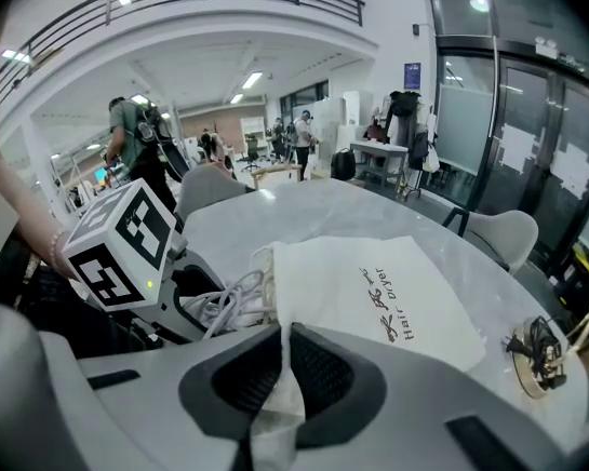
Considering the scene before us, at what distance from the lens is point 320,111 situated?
314.6 cm

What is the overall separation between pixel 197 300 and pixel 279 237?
22.7 centimetres

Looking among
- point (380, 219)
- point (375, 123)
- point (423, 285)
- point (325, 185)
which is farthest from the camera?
point (375, 123)

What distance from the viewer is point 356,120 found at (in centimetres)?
258.9

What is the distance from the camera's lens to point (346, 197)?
0.545 meters

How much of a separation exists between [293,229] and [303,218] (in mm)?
57

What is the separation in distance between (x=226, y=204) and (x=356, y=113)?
3207 mm

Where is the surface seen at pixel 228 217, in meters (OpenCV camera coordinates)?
(-0.200, -0.056, 0.474)

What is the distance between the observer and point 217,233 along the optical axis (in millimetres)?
403

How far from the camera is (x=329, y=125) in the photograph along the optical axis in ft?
10.078

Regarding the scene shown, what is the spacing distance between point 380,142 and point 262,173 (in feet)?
6.878

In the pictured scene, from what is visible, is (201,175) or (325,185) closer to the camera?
(325,185)

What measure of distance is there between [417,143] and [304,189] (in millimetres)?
2314

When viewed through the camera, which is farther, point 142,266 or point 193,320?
point 193,320

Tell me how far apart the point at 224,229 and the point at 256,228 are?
0.093 metres

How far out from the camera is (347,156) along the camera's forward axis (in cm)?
199.9

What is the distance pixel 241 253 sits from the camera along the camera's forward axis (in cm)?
33.6

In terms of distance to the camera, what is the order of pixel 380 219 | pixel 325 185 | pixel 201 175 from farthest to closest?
pixel 201 175, pixel 325 185, pixel 380 219

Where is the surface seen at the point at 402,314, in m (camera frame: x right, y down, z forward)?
(0.140, 0.100, 0.175)

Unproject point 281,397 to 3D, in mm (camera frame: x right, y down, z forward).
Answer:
(-13, 176, 131)

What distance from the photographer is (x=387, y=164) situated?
70.83 inches

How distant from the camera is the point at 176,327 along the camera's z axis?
12.6cm

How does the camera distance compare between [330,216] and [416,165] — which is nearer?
[330,216]
